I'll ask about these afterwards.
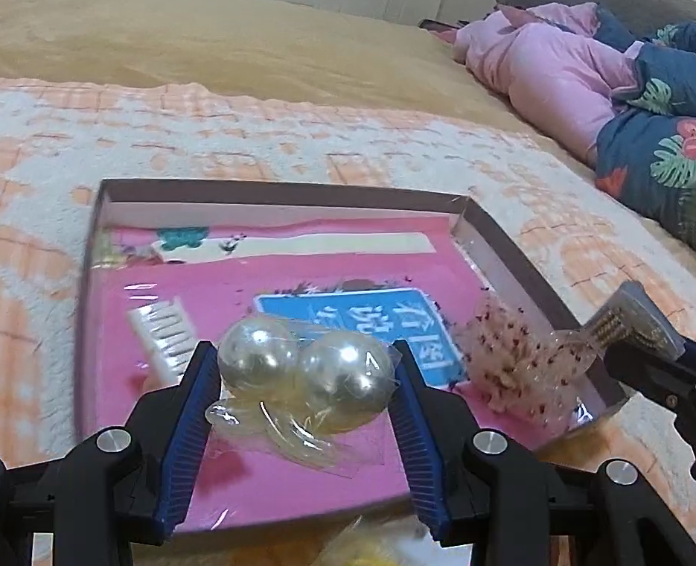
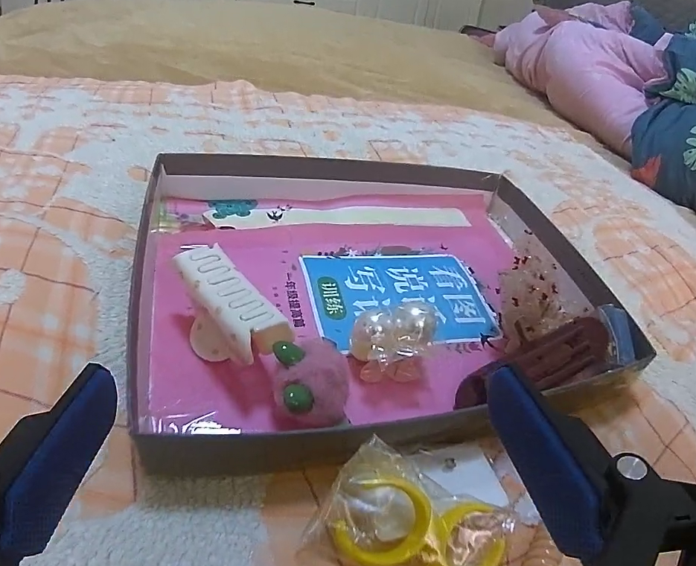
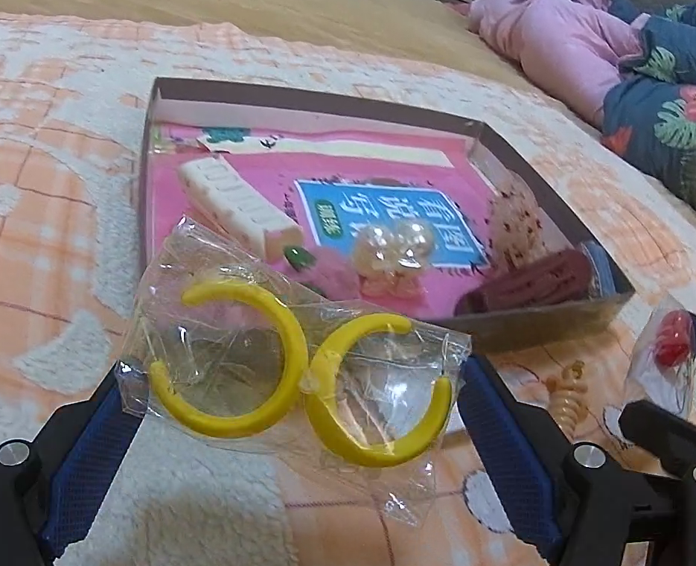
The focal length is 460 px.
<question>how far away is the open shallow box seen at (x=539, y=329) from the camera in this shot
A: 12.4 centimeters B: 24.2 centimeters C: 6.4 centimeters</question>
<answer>B</answer>
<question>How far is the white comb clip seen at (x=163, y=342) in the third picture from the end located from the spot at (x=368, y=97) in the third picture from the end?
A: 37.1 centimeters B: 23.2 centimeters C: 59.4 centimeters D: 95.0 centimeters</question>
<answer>C</answer>
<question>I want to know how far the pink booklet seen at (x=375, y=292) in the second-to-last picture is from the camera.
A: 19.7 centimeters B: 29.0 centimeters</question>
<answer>B</answer>
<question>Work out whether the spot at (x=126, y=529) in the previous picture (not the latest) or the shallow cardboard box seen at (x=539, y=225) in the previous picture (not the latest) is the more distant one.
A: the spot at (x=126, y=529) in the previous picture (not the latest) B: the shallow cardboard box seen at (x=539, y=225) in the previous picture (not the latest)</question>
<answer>B</answer>
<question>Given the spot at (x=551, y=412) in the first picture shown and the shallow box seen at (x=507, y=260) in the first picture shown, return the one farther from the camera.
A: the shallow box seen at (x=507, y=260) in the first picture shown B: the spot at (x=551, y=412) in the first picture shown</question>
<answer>A</answer>
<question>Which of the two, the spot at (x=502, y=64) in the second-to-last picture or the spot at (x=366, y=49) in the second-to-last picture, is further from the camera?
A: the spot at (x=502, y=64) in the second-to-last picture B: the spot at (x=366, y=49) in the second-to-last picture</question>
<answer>A</answer>
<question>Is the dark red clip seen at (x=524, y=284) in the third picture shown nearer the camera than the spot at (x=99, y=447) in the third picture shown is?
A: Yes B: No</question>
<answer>B</answer>
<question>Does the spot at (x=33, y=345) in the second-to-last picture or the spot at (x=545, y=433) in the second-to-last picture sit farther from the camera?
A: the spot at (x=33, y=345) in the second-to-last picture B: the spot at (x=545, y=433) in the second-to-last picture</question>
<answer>A</answer>
